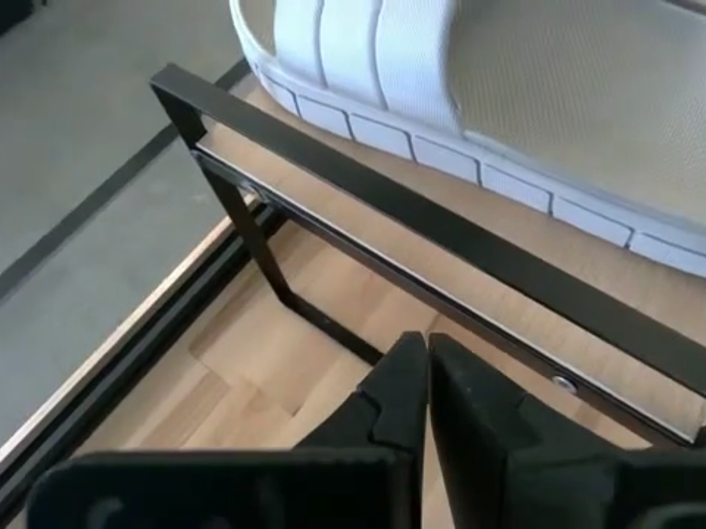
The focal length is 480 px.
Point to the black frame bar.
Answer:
(497, 279)

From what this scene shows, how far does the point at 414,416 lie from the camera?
0.216ft

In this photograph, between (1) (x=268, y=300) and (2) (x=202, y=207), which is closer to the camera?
(1) (x=268, y=300)

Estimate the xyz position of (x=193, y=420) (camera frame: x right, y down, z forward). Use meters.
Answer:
(-0.097, 0.096, 0.296)

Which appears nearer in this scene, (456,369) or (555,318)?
(456,369)

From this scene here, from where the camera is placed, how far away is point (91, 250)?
1430 mm

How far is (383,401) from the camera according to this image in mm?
71

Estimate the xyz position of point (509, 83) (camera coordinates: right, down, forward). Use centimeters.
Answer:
(5.8, -6.7, 17.3)

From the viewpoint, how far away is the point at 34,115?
1794 millimetres

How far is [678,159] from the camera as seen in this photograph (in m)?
0.15

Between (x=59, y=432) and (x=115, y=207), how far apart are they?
1354 mm

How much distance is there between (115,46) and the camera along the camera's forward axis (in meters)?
1.92

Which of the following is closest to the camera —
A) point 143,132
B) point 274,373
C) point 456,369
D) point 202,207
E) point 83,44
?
point 456,369

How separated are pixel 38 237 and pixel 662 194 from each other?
1.72 meters

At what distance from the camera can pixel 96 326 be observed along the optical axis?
128.4 centimetres

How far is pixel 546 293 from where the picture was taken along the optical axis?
0.12m

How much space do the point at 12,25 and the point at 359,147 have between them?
2.52 metres

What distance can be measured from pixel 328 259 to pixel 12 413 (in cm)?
125.4
